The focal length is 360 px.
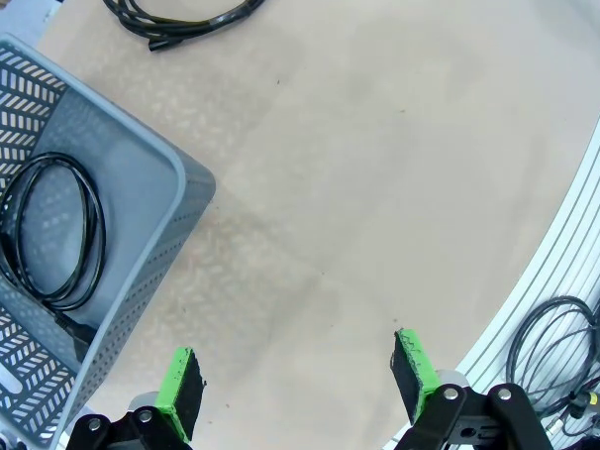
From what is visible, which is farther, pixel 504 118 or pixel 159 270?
pixel 504 118

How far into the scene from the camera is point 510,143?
31.6cm

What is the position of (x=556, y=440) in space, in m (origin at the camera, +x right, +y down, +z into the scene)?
(0.507, 0.417, 0.475)

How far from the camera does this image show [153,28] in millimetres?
274

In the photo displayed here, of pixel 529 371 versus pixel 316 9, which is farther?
pixel 529 371

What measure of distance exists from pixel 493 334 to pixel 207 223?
46.6cm

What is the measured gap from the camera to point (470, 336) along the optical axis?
13.28 inches

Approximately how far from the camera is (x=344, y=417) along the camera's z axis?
346 mm

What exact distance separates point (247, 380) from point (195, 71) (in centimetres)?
30.6

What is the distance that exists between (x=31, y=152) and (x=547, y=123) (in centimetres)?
55.7

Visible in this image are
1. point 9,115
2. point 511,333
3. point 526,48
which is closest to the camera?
point 9,115

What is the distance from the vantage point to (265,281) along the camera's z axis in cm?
32.7

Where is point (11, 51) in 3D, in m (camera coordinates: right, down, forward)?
(-0.230, -0.142, 0.193)

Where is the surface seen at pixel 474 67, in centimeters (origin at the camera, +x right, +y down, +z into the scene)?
(17.6, -15.8, 30.7)

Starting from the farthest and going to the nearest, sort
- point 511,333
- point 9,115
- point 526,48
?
point 511,333
point 526,48
point 9,115

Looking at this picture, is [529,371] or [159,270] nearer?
[159,270]

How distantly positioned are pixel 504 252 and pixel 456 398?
29.6 cm

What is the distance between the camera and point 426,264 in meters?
0.328

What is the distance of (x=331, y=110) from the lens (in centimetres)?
31.1

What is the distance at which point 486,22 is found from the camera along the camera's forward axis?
0.301m

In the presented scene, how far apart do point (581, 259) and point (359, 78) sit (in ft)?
1.664

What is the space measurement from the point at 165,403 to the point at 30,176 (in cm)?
34.6

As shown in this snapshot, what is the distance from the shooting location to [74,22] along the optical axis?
0.294 metres
